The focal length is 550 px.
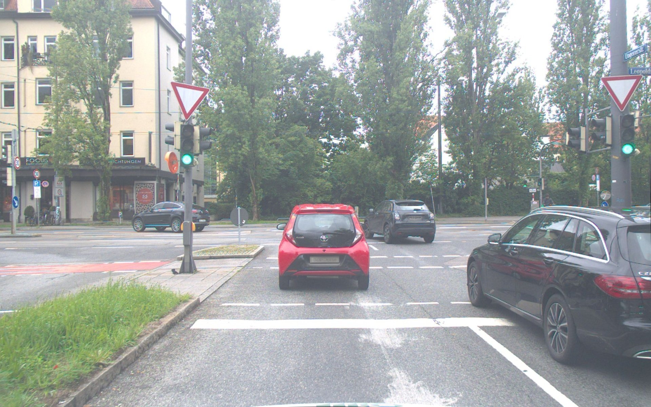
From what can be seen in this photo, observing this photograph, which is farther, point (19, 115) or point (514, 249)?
point (19, 115)

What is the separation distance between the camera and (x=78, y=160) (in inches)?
1945

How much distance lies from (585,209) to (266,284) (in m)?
6.03

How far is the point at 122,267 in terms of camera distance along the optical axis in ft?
44.2

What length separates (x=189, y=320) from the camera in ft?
22.9

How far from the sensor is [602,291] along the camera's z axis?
467cm

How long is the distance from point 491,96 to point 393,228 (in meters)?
34.3

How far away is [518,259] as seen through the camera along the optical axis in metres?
6.47

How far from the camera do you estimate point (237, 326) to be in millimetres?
6710

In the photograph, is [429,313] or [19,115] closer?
[429,313]

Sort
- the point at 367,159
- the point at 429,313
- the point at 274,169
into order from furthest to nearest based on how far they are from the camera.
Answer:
the point at 367,159 → the point at 274,169 → the point at 429,313

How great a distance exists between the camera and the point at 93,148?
4117 centimetres

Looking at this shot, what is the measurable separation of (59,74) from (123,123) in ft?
30.4

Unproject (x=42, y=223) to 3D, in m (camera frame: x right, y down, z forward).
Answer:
(-22.69, 1.70, 43.10)

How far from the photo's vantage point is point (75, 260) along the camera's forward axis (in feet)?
51.6

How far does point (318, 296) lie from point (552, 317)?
166 inches

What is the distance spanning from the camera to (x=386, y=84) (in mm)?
43124

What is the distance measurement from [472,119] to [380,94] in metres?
12.6

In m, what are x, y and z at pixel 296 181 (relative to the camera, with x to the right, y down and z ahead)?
(-3.07, -1.63, 49.32)

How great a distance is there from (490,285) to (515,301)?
0.88 m

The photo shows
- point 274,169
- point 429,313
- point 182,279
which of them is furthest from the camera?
point 274,169

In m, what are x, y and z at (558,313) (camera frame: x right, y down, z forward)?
(2.27, 1.07, 5.45)

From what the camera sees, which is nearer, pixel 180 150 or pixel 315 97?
pixel 180 150
